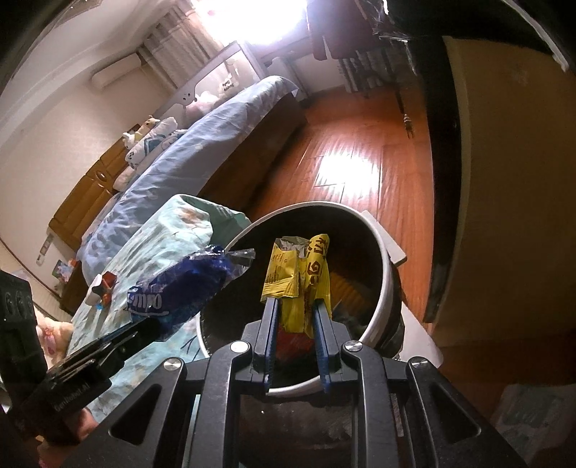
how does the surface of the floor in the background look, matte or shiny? shiny, with a bright reflection
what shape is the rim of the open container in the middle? round
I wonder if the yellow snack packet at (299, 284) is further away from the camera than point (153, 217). No
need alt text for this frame A gripper's dark fingers reach toward a yellow packet over a round open container beside a bed.
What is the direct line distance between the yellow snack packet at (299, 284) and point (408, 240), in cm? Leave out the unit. 65.3
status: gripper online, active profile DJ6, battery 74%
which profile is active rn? The active profile is DJ6.
